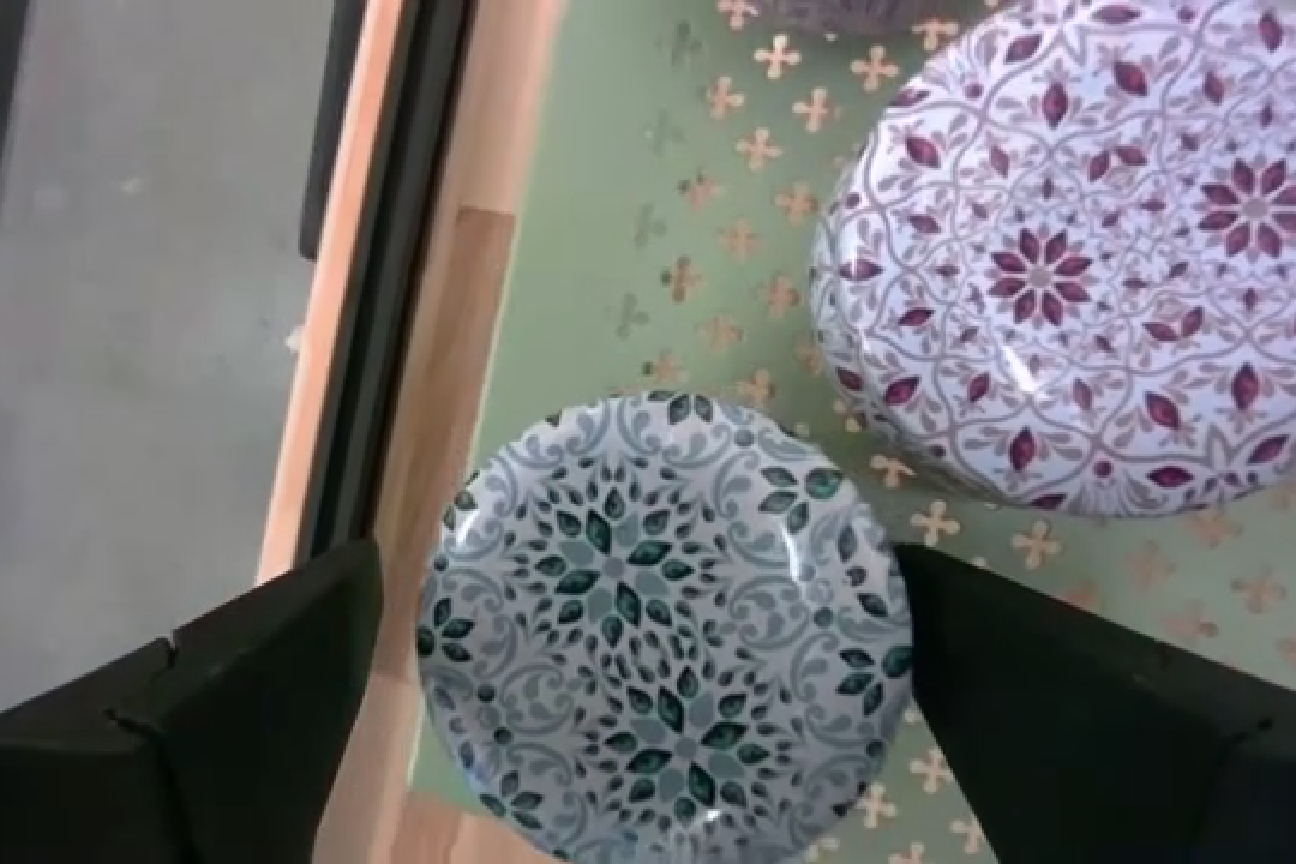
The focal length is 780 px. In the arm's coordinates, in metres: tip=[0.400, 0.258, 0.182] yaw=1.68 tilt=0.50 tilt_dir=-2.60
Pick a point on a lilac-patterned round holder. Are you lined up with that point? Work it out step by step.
Lilac-patterned round holder: at (1086, 250)
Going straight down, the gripper lands at: (638, 576)
Error right in the image ≈ 0.056 m
Error up in the image ≈ 0.040 m
Image right, in the arm's axes = (cos(yaw), sin(yaw)) = (cos(1.68), sin(1.68)) = (-0.109, 0.994)
Image up, in the arm's axes = (-sin(yaw), cos(yaw)) = (-0.994, -0.109)
Move = error right * image right + error up * image up = 0.056 * (-0.109, 0.994) + 0.040 * (-0.994, -0.109) = (-0.046, 0.051) m
New position = tip + move = (0.400, 0.258) + (-0.046, 0.051) = (0.354, 0.309) m
Length of the move = sqrt((-0.046)^2 + 0.051^2) = 0.069 m
Lined up (within 0.02 m)? 0.069 >= 0.02, so no
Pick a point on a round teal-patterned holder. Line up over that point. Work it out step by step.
Round teal-patterned holder: at (668, 630)
Going straight down, the gripper lands at: (638, 576)
Error right in the image ≈ 0.007 m
Error up in the image ≈ -0.005 m
Image right, in the arm's axes = (cos(yaw), sin(yaw)) = (cos(1.68), sin(1.68)) = (-0.109, 0.994)
Image up, in the arm's axes = (-sin(yaw), cos(yaw)) = (-0.994, -0.109)
Move = error right * image right + error up * image up = 0.007 * (-0.109, 0.994) + (-0.005) * (-0.994, -0.109) = (0.004, 0.008) m
New position = tip + move = (0.400, 0.258) + (0.004, 0.008) = (0.404, 0.266) m
Length of the move = sqrt(0.004^2 + 0.008^2) = 0.009 m
Lined up to begin with (within 0.02 m)? 0.009 < 0.02, so yes
